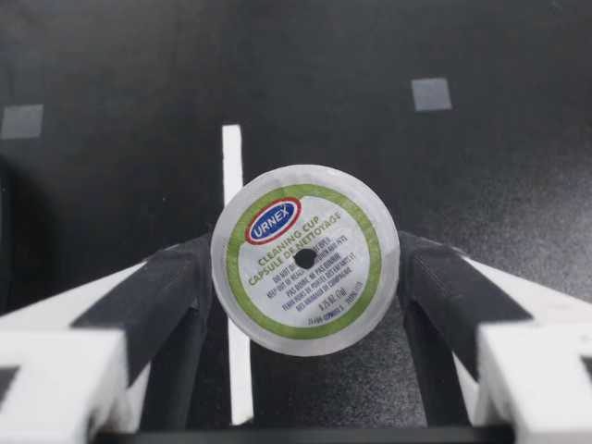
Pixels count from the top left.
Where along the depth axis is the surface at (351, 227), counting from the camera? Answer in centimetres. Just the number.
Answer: 12.1
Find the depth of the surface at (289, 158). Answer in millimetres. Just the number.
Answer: 293
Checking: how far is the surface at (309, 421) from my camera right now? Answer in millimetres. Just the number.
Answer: 254
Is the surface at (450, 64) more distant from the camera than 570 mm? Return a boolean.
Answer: false
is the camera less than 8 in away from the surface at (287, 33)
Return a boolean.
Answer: false
